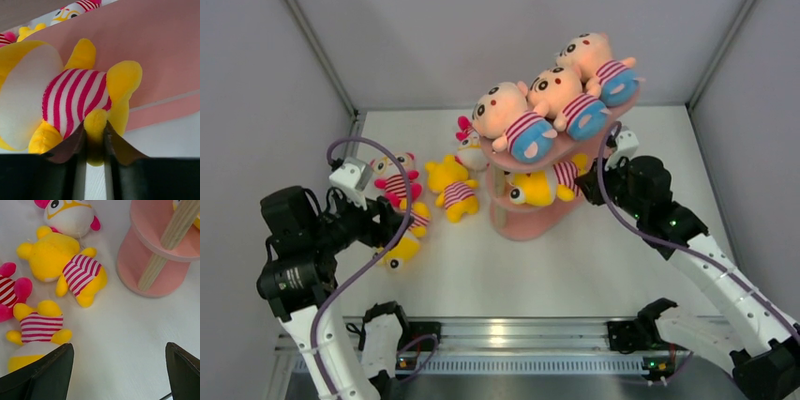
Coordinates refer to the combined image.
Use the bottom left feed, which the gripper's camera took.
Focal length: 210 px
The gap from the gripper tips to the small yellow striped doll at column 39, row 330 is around 0.30 m.
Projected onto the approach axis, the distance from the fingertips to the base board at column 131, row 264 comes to 0.35 m.
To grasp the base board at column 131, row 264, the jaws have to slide right.
